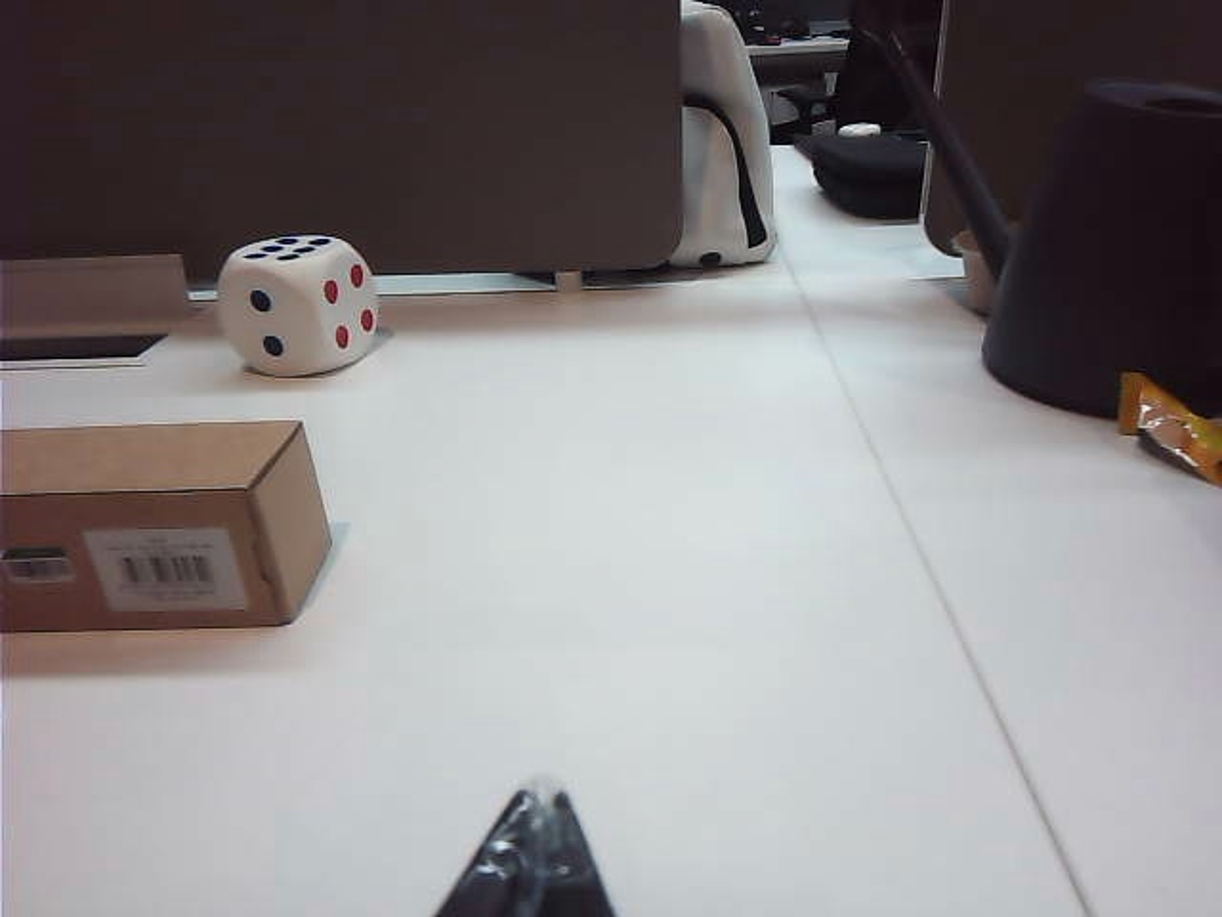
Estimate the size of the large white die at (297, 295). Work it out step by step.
Real size ≈ 10.3 cm
Edges: (297, 235), (297, 375)
Apparent size = 375 − 235 = 140 px
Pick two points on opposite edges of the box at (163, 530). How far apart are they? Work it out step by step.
Real size ≈ 9.0 cm
Edges: (160, 424), (166, 626)
Apparent size = √((166 − 160)² + (626 − 424)²) = 202 px
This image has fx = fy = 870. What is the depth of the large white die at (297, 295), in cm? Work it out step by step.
Distance from the camera = focal length × real size ÷ apparent size = 870 × 10.3 ÷ 140 = 64.0 cm
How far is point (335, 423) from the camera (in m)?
0.550
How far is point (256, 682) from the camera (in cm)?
34.2
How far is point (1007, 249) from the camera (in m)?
0.593
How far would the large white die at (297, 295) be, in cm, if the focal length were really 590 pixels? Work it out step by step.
Distance from the camera = focal length × real size ÷ apparent size = 590 × 10.3 ÷ 140 = 43.4 cm
